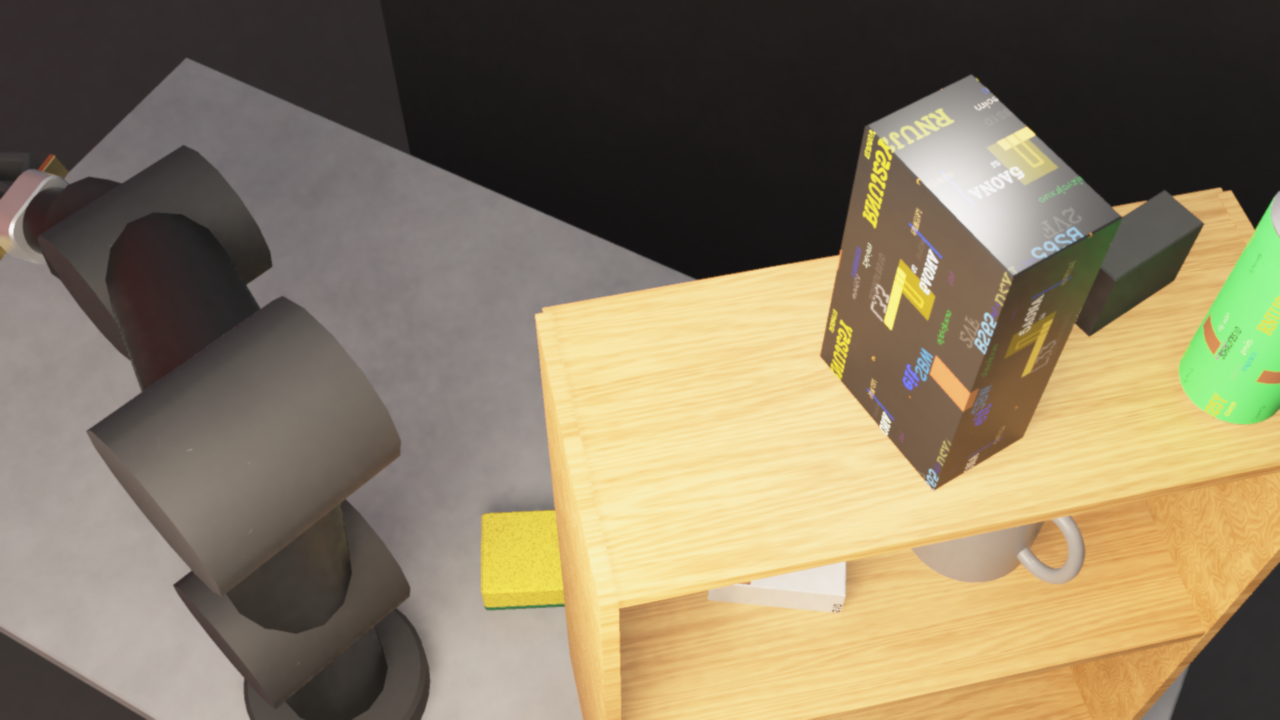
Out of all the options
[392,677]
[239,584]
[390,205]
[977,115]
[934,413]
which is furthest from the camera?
[390,205]

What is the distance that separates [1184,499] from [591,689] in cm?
39.4

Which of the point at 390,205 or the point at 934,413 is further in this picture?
the point at 390,205

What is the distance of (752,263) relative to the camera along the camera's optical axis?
6.106ft

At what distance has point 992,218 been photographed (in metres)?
0.55

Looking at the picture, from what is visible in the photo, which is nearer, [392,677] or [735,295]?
[735,295]

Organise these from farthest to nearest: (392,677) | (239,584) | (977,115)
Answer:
(392,677) > (239,584) > (977,115)

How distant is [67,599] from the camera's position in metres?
1.16

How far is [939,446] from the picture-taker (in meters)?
0.65

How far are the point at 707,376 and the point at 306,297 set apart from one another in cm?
71.3

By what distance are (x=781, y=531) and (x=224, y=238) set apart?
19.44 inches

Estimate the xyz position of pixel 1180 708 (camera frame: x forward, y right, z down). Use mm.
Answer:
(1941, 750, 483)

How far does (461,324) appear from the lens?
131.8 centimetres

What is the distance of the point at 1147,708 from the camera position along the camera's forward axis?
100.9 cm

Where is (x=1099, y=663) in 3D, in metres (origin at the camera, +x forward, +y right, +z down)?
(1.063, 0.349, 0.231)

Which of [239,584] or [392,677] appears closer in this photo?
[239,584]

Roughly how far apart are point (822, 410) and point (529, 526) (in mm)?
501

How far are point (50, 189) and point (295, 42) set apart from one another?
1716 millimetres

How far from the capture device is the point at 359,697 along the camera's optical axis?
41.26 inches

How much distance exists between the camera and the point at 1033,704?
1105 millimetres

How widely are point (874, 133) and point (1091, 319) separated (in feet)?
0.69

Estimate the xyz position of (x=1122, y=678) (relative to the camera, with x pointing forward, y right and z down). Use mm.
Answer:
(1027, 354, 234)

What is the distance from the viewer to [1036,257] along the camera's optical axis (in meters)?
0.54
